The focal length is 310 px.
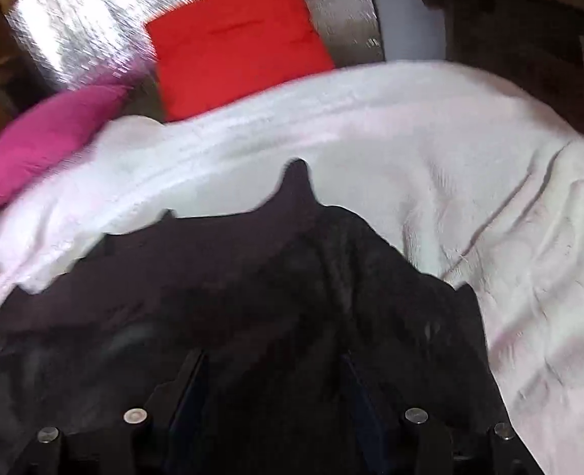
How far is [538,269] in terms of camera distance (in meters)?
0.173

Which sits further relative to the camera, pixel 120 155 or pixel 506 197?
pixel 120 155

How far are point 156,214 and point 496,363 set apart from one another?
0.373 m

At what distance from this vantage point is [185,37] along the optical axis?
0.631 meters

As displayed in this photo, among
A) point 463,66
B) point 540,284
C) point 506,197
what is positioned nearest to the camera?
point 540,284

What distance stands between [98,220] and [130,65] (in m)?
0.619

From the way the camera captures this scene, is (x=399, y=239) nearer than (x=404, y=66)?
Yes

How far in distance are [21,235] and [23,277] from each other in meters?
0.119

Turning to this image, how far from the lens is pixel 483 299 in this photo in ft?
0.567

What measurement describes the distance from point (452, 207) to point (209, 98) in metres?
0.556

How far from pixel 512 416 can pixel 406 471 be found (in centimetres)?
12.7

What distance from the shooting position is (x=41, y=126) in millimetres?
430

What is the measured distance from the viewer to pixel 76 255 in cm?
36.9

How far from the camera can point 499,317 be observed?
0.161 metres

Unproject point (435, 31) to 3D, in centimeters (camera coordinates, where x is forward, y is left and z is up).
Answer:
(73.2, -44.5, 64.4)

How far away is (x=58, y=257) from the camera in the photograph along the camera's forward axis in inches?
15.34

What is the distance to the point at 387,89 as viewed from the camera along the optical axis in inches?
17.25

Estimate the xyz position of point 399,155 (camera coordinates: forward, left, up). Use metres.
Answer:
(0.305, -0.112, 0.086)

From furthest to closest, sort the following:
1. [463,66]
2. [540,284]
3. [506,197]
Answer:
1. [463,66]
2. [506,197]
3. [540,284]

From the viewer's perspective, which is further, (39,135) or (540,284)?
(39,135)

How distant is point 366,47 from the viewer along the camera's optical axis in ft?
2.536

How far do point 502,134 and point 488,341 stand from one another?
266 millimetres

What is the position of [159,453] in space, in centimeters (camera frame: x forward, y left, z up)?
(5.8, 3.2, -5.2)
